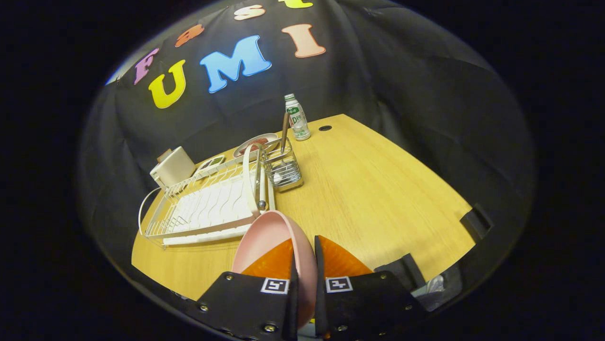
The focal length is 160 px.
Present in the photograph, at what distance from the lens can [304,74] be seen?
0.62 meters

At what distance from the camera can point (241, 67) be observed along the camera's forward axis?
564mm

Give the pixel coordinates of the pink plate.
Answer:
(272, 241)

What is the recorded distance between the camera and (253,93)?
2.142 ft

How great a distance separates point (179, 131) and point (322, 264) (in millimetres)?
1018

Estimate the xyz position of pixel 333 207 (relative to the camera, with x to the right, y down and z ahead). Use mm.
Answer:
(57, 78, 278)

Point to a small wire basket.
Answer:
(282,171)

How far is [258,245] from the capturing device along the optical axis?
0.658 ft

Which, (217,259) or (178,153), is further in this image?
(178,153)

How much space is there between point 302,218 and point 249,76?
75.7 centimetres

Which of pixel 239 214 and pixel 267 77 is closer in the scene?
pixel 239 214

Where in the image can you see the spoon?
(284, 136)

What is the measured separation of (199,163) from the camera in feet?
2.66

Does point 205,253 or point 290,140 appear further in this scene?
point 290,140

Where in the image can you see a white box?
(173,168)

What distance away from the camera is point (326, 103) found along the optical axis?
2.360ft

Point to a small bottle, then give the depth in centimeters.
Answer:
[297,118], 51.2 centimeters

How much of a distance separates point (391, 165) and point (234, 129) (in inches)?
29.65

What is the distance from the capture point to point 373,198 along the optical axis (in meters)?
0.26

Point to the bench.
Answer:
[369,198]

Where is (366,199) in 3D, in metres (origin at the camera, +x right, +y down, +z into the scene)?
(0.118, 0.062, 0.267)

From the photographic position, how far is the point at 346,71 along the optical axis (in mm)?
626

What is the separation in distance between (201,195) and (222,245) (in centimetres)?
28.0
